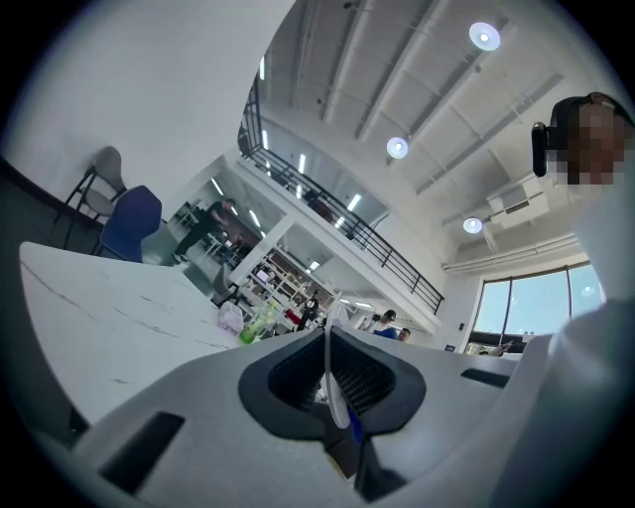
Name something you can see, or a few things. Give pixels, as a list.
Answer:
- plate (329,382)

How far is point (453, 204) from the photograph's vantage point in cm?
393.1

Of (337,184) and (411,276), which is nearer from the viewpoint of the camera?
(411,276)

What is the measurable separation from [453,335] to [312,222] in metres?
4.923

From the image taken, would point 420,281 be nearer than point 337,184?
Yes

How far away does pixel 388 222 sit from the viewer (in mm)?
4652

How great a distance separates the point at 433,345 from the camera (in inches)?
132.86

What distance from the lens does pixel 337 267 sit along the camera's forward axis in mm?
4350

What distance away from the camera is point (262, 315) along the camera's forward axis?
573 millimetres

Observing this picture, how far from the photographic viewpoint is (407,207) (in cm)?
468.7

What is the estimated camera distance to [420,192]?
4.478 m

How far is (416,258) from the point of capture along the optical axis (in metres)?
4.572

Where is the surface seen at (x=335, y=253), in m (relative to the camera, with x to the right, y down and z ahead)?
(0.295, -0.004, 3.580)

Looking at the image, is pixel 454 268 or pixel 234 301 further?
pixel 454 268

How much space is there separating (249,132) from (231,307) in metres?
5.070

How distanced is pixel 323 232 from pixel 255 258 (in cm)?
168.6

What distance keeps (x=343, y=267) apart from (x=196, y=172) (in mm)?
3698

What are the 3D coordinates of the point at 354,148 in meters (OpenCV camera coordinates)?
(1.100, -3.738, 4.634)
